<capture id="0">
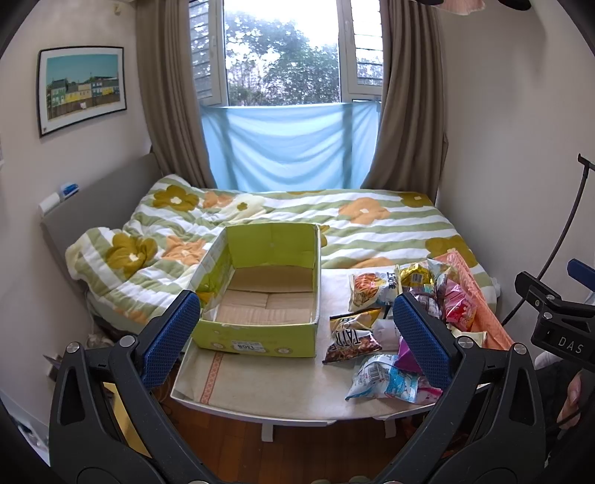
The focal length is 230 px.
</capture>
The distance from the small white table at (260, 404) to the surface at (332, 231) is 91.5 centimeters.
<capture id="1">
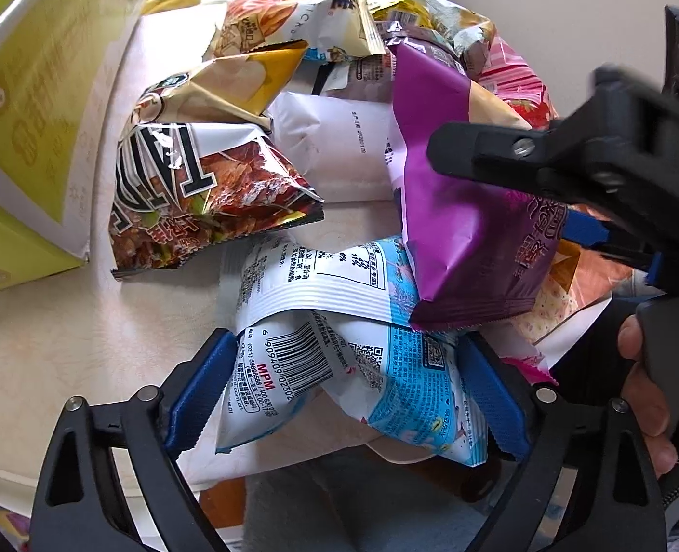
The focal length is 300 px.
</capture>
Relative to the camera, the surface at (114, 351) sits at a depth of 11.7 centimeters.
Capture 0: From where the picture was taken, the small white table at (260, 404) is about 32.0 centimeters away.
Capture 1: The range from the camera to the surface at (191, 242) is 11.0 centimeters.
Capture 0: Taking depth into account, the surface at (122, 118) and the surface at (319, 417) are 197.3 centimeters apart.
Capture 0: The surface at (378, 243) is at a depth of 102.2 centimeters.
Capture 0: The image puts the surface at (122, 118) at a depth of 117.5 centimeters.
